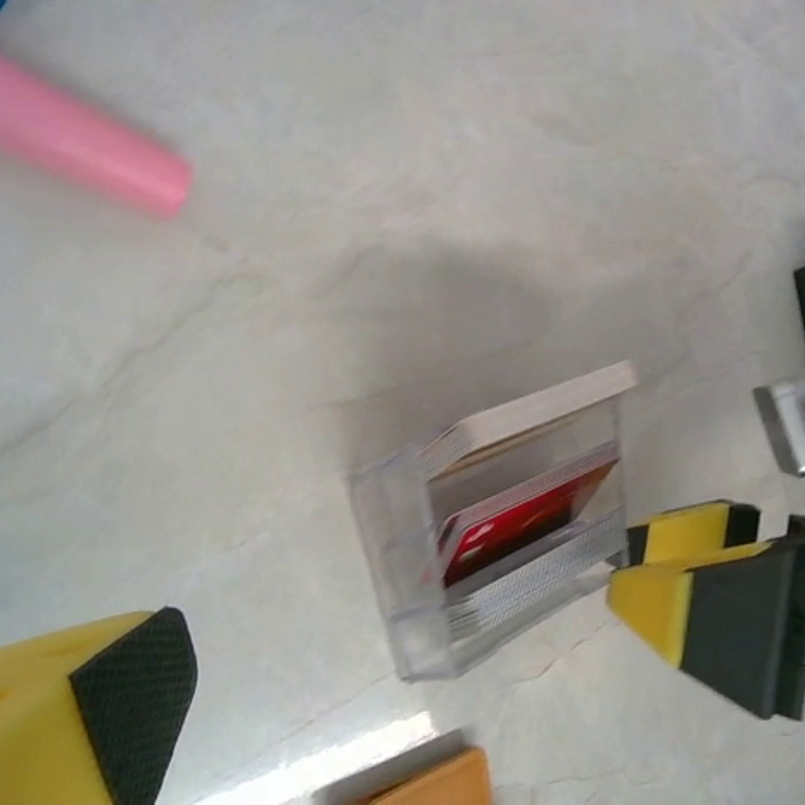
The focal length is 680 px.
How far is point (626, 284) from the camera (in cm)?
39.3
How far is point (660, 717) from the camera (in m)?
0.402
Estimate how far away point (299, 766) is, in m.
0.272
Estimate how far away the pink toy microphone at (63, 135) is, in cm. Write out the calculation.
Actual span ~ 2.4 cm
Edge pixels: (46, 168), (82, 103)
Span in pixels = sqrt((82 - 46)**2 + (168 - 103)**2) = 74 px
Distance from the camera = focal length * actual span / span in pixels = 680 * 2.4 / 74 = 22.1 cm
